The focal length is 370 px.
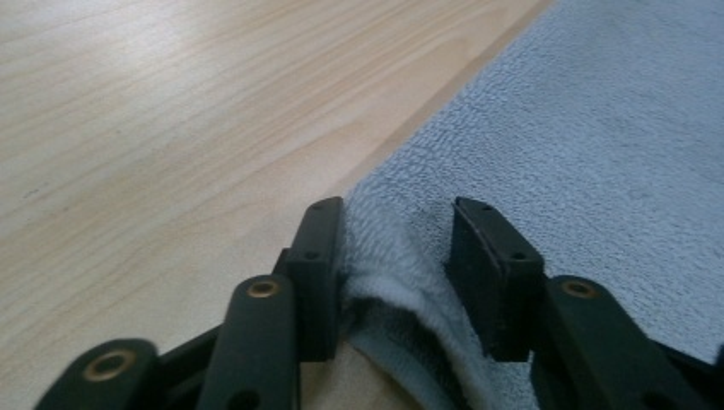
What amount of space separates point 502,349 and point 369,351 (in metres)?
0.029

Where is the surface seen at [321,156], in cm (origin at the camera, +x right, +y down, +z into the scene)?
(-1.5, -1.8, 13.7)

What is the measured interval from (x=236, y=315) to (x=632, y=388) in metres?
0.058

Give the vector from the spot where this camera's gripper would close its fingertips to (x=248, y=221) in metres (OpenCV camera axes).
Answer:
(-0.046, -0.002, 0.006)

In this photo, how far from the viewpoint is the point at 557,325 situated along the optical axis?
0.061 metres

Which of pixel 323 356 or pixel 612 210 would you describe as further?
pixel 612 210

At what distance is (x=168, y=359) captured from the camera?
61 mm

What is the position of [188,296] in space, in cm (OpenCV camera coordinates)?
(-5.0, 2.6, 10.6)

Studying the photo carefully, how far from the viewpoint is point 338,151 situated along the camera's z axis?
13.9cm

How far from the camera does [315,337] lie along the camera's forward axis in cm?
7.2

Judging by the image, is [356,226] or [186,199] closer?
[356,226]

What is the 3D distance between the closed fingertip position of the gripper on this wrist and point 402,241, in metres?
0.017

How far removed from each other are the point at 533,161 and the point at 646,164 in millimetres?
47

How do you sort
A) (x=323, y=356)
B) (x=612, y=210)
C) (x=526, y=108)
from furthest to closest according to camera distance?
(x=526, y=108) > (x=612, y=210) > (x=323, y=356)

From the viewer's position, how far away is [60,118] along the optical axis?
0.126 meters

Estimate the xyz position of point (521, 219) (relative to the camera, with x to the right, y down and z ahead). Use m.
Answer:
(0.047, 0.004, 0.108)

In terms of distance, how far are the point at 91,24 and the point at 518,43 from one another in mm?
181

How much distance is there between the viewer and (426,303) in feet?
0.290

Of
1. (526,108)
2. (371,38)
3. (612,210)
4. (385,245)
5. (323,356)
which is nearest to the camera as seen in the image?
(323,356)

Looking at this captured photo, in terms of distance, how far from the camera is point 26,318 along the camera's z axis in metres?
0.096

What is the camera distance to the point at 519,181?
0.118 meters

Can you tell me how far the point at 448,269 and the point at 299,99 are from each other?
91mm

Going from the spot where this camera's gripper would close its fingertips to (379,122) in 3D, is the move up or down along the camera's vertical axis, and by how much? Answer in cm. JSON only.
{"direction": "up", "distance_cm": 4.1}

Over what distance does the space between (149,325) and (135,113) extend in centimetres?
7.6

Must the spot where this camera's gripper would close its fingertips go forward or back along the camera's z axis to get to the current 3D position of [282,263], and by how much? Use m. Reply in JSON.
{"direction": "back", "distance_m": 0.031}

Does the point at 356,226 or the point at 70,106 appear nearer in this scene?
the point at 356,226

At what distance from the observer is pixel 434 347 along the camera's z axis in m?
0.086
